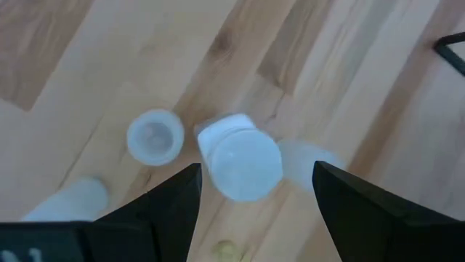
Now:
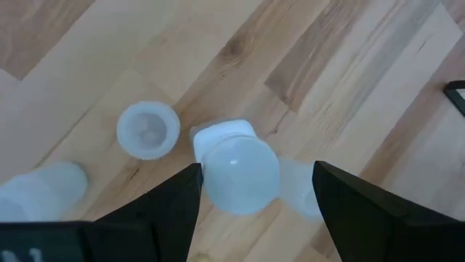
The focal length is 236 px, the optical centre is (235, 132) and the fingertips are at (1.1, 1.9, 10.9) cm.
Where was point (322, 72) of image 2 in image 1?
[311, 51]
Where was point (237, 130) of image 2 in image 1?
[236, 124]
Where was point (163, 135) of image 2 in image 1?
[170, 140]
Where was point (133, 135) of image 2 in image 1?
[142, 145]
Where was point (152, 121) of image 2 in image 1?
[157, 128]
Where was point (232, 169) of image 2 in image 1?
[236, 161]
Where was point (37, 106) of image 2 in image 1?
[49, 131]
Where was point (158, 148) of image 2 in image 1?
[167, 153]
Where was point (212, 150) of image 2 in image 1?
[218, 147]
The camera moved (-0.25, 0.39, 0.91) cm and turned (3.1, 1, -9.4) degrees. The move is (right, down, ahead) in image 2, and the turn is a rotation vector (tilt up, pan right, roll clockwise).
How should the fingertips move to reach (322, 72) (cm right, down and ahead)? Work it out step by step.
Match in image 1: (311, 51)
Lens distortion: small
With the camera's turn undone = (311, 51) rotated by (-3.1, -1, 9.4) degrees = (316, 78)
Shift in x = 316 - 322 = -6 px, too small to triangulate
Depth by eye ≈ 21.3 cm
Right of the camera = (x - centre x) × depth / focal length = (322 - 235) × 21.3 / 236 = 7.9 cm
Down from the camera = (y - centre y) × depth / focal length = (72 - 132) × 21.3 / 236 = -5.4 cm
From the fingertips = (right, down, depth) - fingertips = (7.9, -5.4, 21.3) - (1.1, 1.9, 10.9) = (6.8, -7.3, 10.4) cm
Between the fingers? no
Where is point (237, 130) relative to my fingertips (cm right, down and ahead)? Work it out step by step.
Match in image 1: (236, 124)
Lens distortion: small
With the camera's turn undone = (236, 124) rotated by (-3.1, -1, 9.4) degrees = (232, 137)
Shift in y = 137 - 130 = 7 px, too small to triangulate
Depth by eye ≈ 13.3 cm
Right of the camera = (x - centre x) × depth / focal length = (237 - 235) × 13.3 / 236 = 0.1 cm
Down from the camera = (y - centre y) × depth / focal length = (130 - 132) × 13.3 / 236 = -0.1 cm
From the fingertips = (right, down, depth) - fingertips = (0.1, -0.1, 13.3) - (1.1, 1.9, 10.9) = (-1.0, -2.0, 2.4) cm
Between the fingers? no
